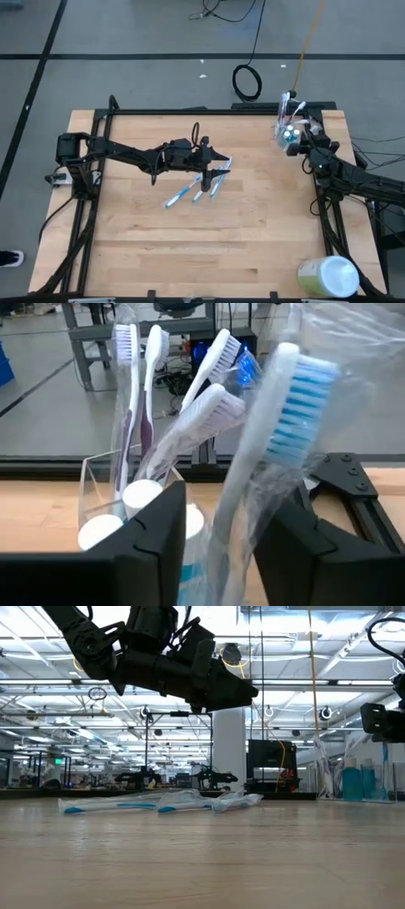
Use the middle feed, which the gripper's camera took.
side offset the wrapped blue-bristled toothbrush at (286, 412) (cm) = right: 1.4
